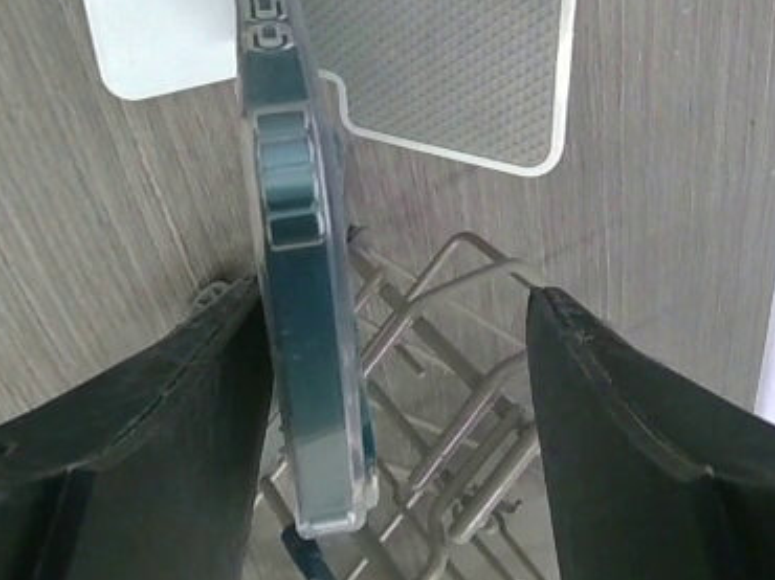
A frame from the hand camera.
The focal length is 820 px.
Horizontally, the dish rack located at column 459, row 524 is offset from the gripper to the right.
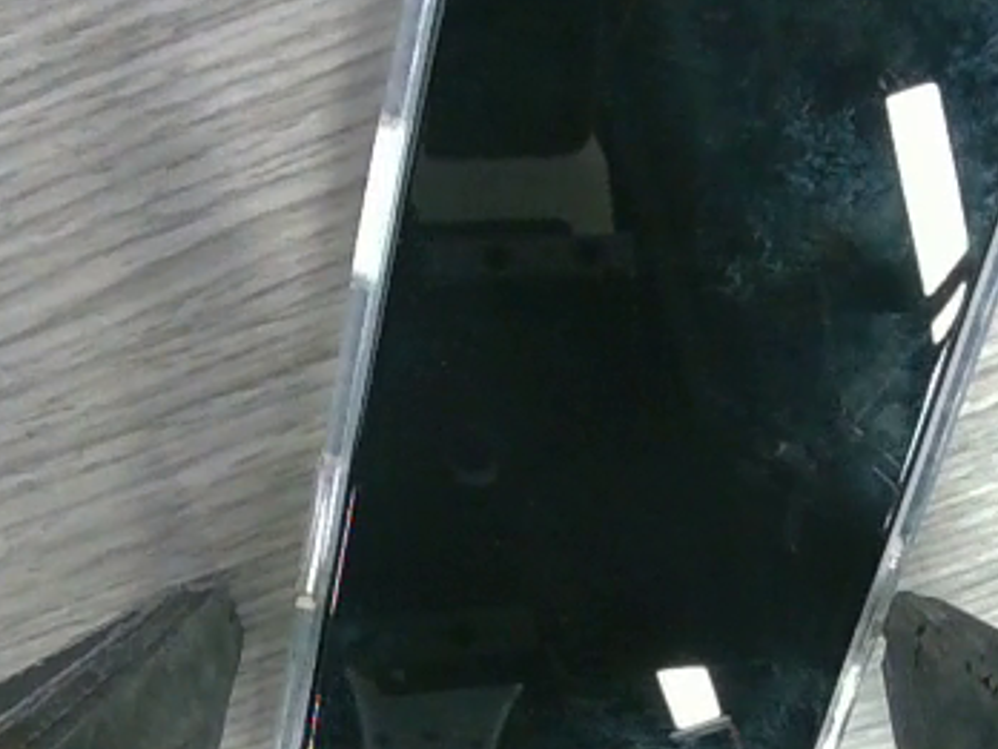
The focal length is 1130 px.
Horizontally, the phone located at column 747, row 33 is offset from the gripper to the right.
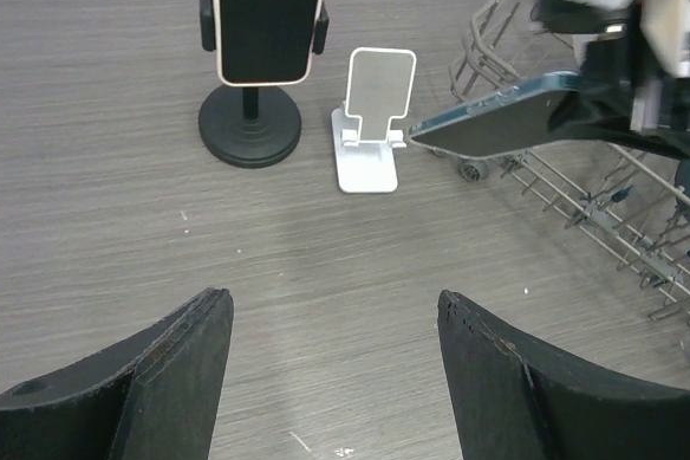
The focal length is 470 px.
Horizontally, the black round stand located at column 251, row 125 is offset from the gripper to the left.
